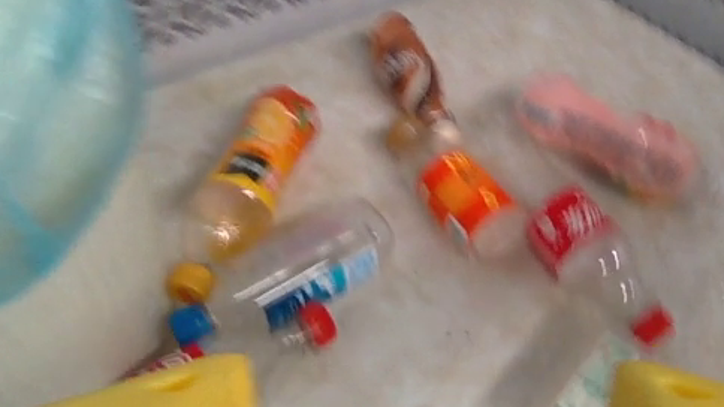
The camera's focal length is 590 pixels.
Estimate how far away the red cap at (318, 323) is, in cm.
39.8
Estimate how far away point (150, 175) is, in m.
0.51
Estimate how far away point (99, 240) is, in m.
0.27
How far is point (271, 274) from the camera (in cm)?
41.2
